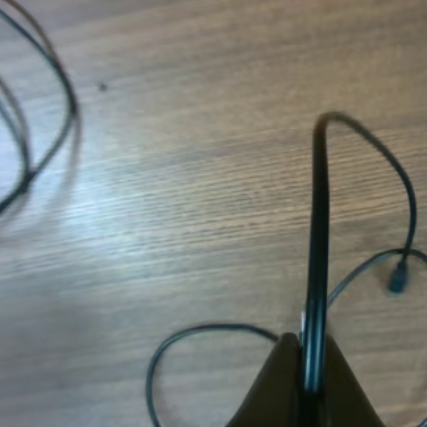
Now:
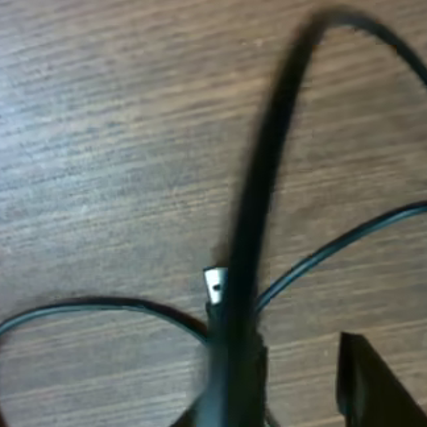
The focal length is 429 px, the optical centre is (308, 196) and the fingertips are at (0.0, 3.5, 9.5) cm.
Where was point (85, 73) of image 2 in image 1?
[242, 197]
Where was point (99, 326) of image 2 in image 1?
[225, 339]
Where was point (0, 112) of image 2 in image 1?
[195, 213]
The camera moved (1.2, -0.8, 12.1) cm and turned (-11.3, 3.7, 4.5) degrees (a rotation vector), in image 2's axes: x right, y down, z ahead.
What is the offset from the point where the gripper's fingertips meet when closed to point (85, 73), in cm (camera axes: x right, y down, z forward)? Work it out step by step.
Same point in image 1: (242, 197)
Lens distortion: small
With the camera's turn undone = (242, 197) rotated by (11.3, -3.7, -4.5) degrees = (209, 117)
Disparity in x = 209 − 85 = 124 px
Pixels from centre = 209 − 308 = -99 px
Depth = (focal length × move right − pixels from centre × move ahead) / disparity = (429 × 1.2 − (-99) × 12.1) / 124 = (514.8 − (-1197.9)) / 124 = 1712.7 / 124 = 13.8 cm
Right of the camera = (x − centre x) × depth / focal length = (85 − 308) × 13.8 / 429 = -7.2 cm
Down from the camera = (y − centre y) × depth / focal length = (73 − 196) × 13.8 / 429 = -4.0 cm
Offset = (right, down, depth) − fingertips = (-7.2, -4.0, 13.8) − (0.0, 3.5, 9.5) = (-7.2, -7.5, 4.3) cm
Between the fingers? no
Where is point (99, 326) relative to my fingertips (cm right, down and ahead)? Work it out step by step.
Same point in image 1: (225, 339)
Lens distortion: small
With the camera's turn undone = (225, 339) rotated by (11.3, -3.7, -4.5) degrees = (208, 258)
Disparity in x = 208 − 99 = 109 px
Pixels from centre = 208 − 308 = -100 px
Depth = (focal length × move right − pixels from centre × move ahead) / disparity = (429 × 1.2 − (-100) × 12.1) / 109 = (514.8 − (-1210)) / 109 = 1724.8 / 109 = 15.8 cm
Right of the camera = (x − centre x) × depth / focal length = (99 − 308) × 15.8 / 429 = -7.7 cm
Down from the camera = (y − centre y) × depth / focal length = (326 − 196) × 15.8 / 429 = 4.8 cm
Offset = (right, down, depth) − fingertips = (-7.7, 4.8, 15.8) − (0.0, 3.5, 9.5) = (-7.7, 1.3, 6.3) cm
Between the fingers? no
